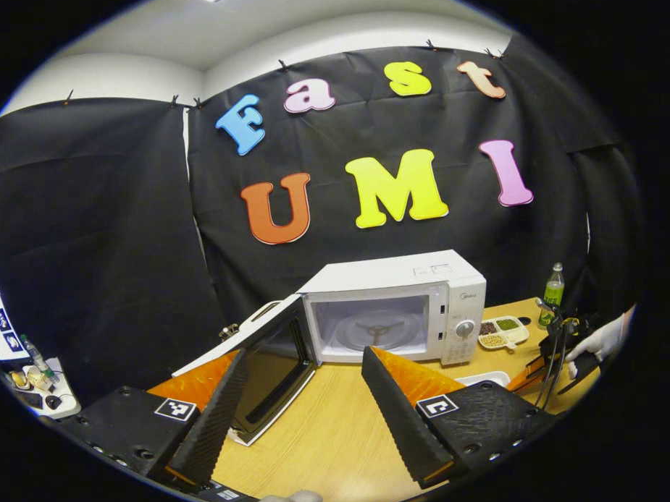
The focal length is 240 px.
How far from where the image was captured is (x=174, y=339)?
2.513 feet

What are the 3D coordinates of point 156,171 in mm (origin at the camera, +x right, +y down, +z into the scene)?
(-781, -417, 749)

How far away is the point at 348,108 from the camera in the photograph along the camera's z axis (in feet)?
2.484

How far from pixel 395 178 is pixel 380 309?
516 mm

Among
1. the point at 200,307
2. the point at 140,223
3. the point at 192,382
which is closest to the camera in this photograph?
the point at 192,382

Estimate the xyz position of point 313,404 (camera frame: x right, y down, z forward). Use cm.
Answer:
(-3.4, 36.1, 37.9)

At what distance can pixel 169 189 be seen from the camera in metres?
0.808

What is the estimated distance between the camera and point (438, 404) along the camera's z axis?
0.066 m

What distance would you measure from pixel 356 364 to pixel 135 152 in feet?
4.101

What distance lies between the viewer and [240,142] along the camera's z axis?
33.58 inches

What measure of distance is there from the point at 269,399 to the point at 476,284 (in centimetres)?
45.7

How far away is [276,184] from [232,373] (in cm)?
86.5

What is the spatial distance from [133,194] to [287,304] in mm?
865

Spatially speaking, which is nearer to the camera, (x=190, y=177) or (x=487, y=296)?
(x=487, y=296)

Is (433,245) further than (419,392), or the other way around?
(433,245)

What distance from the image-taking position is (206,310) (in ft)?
2.962

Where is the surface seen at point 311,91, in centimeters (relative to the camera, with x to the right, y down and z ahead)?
(-7.3, -77.0, 76.0)

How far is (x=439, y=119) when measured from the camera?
2.286ft

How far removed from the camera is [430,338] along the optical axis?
1.462 feet

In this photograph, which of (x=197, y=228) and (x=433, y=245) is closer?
(x=433, y=245)

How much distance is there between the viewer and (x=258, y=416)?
29.4cm

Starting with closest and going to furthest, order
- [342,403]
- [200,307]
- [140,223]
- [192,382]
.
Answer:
1. [192,382]
2. [342,403]
3. [140,223]
4. [200,307]

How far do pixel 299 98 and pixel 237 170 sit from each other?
45.3 cm
